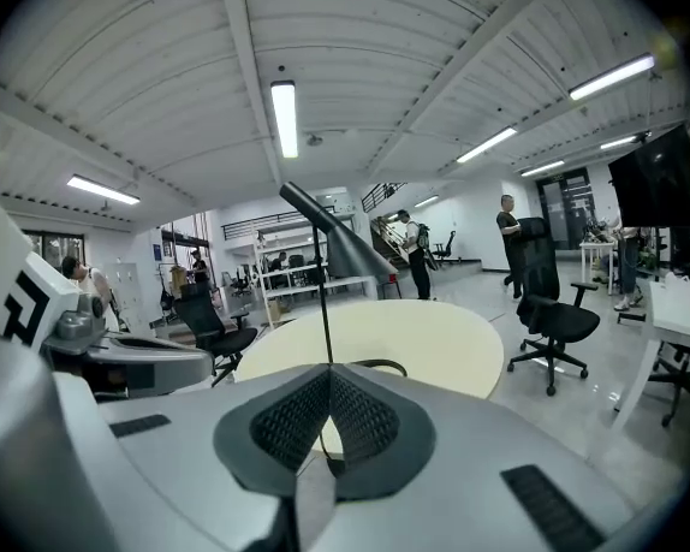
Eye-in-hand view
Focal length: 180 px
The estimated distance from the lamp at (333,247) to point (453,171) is 16.9 feet.
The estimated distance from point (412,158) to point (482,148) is 4.9 feet.
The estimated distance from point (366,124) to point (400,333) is 9.4 feet.
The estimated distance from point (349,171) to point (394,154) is 3.5 feet.
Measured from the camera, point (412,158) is 11.2 feet away.
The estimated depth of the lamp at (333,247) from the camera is 1.3 feet.
